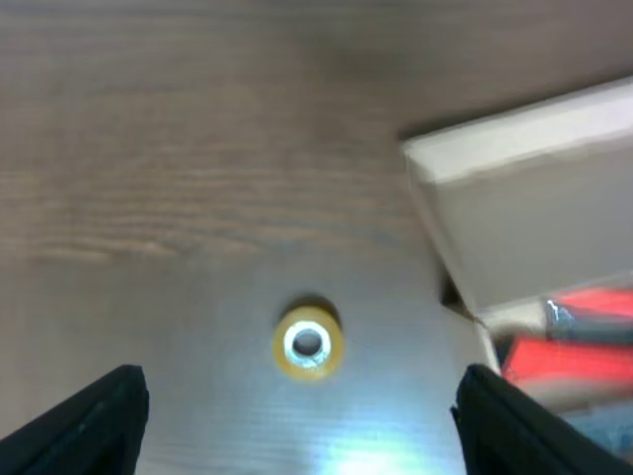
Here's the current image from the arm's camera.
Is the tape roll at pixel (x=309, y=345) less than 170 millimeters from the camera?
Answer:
No.
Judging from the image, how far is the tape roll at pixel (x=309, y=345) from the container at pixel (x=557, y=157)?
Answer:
247 millimeters.
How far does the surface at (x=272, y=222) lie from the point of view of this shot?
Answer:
356 millimeters.
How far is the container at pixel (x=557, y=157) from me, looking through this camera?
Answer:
348 millimeters.
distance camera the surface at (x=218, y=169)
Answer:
361 millimeters.
